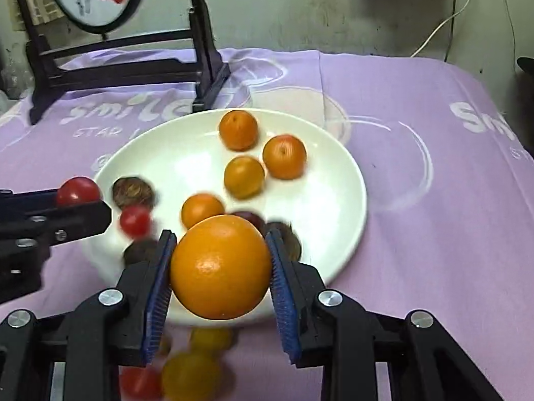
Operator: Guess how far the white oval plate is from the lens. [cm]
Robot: ~35.3 centimetres
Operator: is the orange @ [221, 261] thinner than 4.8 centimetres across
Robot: Yes
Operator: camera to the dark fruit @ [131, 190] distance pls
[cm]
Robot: ~28.8 centimetres
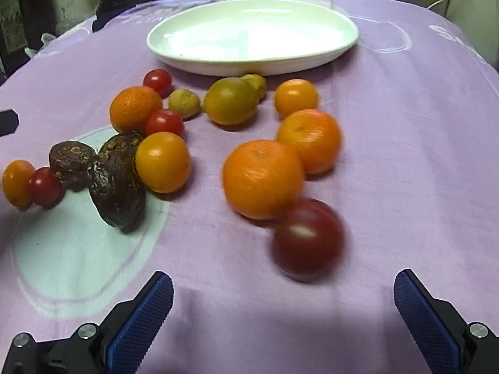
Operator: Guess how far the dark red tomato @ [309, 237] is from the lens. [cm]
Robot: ~11.7 centimetres
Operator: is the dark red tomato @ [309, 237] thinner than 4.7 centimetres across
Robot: Yes
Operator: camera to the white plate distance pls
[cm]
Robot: ~31.2 centimetres
